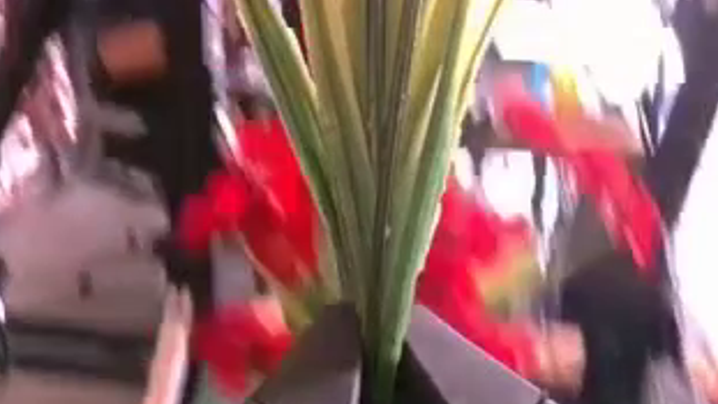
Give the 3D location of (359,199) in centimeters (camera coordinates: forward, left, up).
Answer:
(9.8, 0.0, 0.0)

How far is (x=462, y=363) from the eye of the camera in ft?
0.272

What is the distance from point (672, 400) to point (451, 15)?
0.632m

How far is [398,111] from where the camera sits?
97mm

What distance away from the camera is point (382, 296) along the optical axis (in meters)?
0.098

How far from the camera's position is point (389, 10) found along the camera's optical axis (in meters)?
0.096

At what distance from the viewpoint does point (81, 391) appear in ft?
2.213

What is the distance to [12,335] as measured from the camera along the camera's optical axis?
0.732m

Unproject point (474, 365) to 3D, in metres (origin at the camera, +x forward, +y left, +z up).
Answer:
(0.082, -0.012, -0.018)

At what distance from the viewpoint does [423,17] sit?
3.81 inches

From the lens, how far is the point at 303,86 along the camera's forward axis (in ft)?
0.321

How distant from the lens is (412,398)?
84 mm

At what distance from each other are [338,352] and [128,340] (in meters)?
0.694

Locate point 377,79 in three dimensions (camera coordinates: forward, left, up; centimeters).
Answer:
(9.7, -0.2, 1.6)
